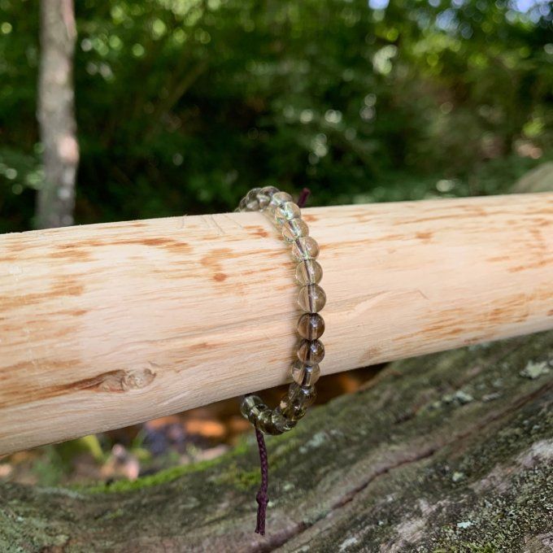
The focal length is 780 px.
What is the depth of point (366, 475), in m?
0.28
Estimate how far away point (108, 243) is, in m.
0.20
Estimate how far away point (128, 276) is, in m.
0.20
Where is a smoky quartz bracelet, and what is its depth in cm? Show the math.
Location: (306, 328)
Opposite edges: (264, 533), (306, 189)
Size in the image = √((306 - 264)² + (533 - 189)²) = 347 px
Real size ≈ 9.8 cm
Depth = focal length · real size / size in the image = 780 · 9.8 / 347 = 22.0 cm
